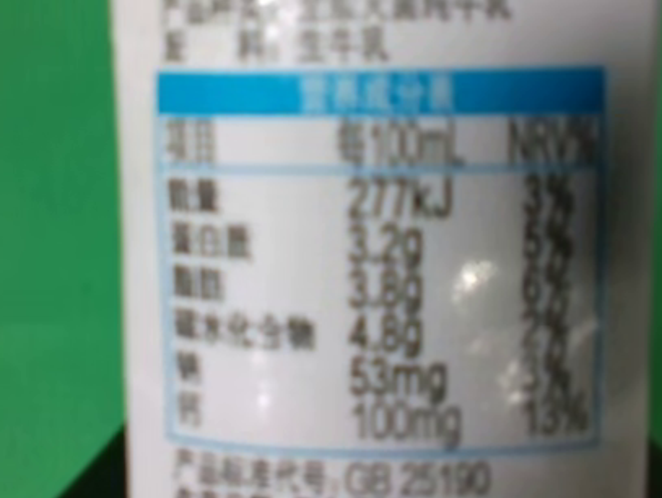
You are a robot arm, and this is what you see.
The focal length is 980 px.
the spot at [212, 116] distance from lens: 3 in.
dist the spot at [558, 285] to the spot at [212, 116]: 1 in.
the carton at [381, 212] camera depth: 3 in.
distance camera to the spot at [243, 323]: 3 in.
